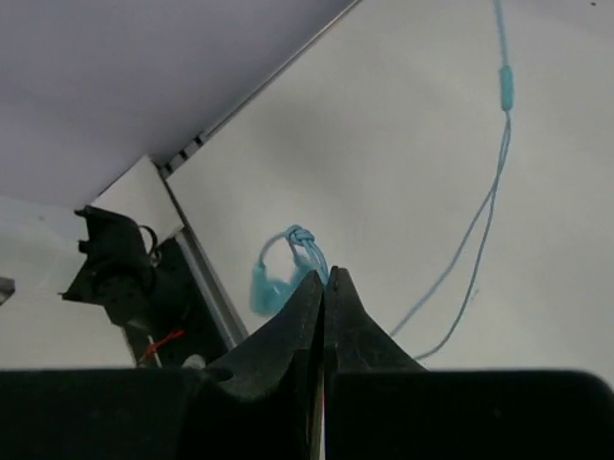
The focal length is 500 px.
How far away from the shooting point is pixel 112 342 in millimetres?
592

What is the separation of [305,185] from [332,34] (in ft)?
0.82

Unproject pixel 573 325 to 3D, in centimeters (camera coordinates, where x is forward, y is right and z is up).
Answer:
(35.1, 19.5, -7.0)

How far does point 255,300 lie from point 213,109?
348 mm

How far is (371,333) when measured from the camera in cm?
9.4

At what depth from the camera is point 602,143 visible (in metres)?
0.40

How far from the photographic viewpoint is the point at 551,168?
41.7cm

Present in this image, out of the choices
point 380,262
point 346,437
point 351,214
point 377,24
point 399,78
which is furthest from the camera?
point 377,24

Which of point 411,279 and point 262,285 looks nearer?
point 411,279

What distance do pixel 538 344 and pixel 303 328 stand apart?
318 millimetres

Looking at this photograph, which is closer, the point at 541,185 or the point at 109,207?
the point at 541,185

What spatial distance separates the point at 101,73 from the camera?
652 mm

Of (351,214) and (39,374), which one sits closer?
(39,374)

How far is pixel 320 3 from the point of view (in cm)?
71.3

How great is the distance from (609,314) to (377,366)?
0.34 meters

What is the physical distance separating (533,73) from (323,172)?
0.24m

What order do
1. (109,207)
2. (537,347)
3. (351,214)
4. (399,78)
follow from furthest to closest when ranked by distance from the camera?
(109,207), (399,78), (351,214), (537,347)

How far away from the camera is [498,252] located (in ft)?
1.33

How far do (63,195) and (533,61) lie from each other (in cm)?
63.9

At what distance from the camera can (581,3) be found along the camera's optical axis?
0.48m

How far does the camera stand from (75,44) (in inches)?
24.38

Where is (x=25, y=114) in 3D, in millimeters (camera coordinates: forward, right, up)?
(644, -351, 146)

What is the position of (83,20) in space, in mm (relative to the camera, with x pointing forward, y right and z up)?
(607, -266, 251)
